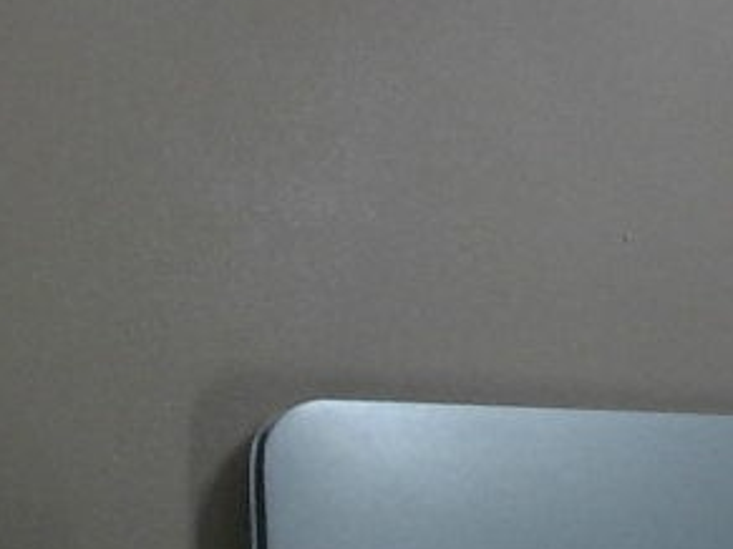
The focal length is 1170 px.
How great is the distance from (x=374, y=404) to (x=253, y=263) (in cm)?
3.3

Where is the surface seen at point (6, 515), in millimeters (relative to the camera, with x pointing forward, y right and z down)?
(178, -55, 37)

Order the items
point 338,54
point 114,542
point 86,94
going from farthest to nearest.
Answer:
point 338,54 → point 86,94 → point 114,542

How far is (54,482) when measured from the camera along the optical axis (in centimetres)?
18.3

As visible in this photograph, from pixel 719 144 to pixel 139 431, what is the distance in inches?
6.08

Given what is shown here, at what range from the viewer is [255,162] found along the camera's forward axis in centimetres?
21.7

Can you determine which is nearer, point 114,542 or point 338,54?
point 114,542

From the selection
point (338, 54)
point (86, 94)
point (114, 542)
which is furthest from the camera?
point (338, 54)

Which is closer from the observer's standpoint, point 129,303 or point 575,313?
point 129,303

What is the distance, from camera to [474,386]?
0.730ft

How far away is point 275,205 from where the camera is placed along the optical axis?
0.22m

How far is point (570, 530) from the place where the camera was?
213mm

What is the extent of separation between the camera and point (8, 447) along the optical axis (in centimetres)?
18.1

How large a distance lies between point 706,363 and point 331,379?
0.289 feet

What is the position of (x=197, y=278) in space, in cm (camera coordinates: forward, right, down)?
(20.4, -3.0, 0.1)

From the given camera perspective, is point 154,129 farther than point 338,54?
No

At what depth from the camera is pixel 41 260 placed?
0.19 meters

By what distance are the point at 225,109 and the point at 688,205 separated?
0.11 metres

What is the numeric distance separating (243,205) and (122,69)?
33 millimetres

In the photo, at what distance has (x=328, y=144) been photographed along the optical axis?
8.88 inches

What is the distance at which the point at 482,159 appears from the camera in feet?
0.79

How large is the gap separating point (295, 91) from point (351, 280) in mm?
39

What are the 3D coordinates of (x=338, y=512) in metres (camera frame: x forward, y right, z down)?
(0.195, -0.005, 0.039)
